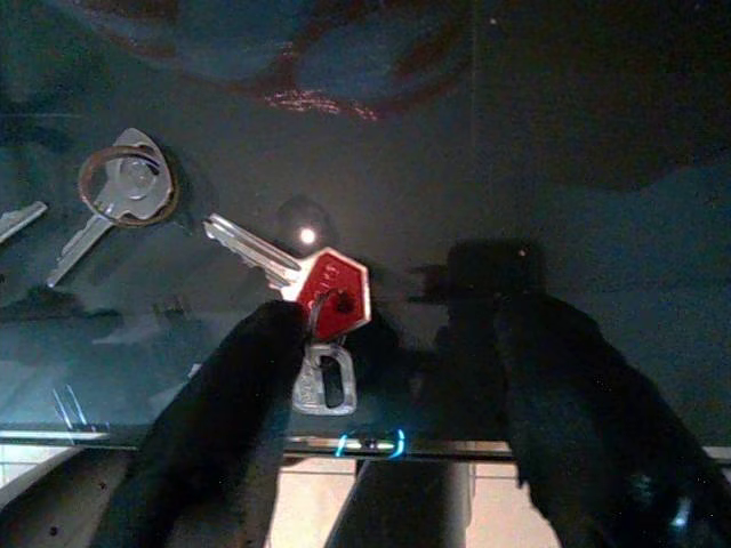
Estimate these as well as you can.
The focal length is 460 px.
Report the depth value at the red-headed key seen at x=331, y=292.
120 mm

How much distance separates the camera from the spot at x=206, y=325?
137 mm

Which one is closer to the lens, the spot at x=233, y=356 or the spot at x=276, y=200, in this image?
the spot at x=233, y=356

